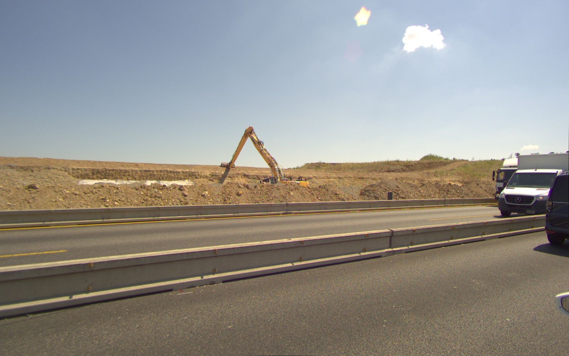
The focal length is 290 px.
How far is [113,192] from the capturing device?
593 inches

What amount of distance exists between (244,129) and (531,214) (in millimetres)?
33799

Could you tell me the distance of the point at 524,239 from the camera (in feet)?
25.4

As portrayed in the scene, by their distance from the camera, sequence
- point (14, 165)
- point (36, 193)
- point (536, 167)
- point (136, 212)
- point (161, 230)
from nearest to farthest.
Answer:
point (161, 230)
point (136, 212)
point (36, 193)
point (536, 167)
point (14, 165)

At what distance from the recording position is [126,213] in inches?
391

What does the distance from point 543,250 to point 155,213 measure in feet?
36.3

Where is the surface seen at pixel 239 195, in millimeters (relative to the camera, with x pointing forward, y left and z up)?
(18073, 2917, -918)

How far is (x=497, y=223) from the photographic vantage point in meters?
8.54

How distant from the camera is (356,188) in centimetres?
2546

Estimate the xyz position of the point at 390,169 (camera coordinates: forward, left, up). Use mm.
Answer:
(61335, -21801, 2083)

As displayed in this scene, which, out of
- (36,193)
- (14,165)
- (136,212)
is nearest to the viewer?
(136,212)

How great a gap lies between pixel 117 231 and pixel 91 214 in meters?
2.54

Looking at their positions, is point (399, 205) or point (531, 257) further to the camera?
point (399, 205)

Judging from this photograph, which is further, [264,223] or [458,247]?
[264,223]

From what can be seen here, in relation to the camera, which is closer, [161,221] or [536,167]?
[161,221]

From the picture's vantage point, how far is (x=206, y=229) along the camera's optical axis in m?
8.34

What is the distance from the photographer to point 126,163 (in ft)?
118

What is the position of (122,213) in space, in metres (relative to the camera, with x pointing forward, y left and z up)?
(9.88, 5.57, -1.08)

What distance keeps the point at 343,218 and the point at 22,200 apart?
13.9 m

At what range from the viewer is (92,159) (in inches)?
1365

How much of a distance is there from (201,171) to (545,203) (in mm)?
37328

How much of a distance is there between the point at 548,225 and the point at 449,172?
74.3 m

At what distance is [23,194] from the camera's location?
13.2 m
